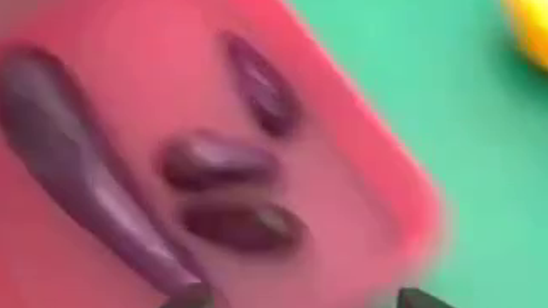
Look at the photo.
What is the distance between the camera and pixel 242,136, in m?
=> 0.275
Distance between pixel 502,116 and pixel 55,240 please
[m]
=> 0.224
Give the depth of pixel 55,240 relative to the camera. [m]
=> 0.273
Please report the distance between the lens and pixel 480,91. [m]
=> 0.263
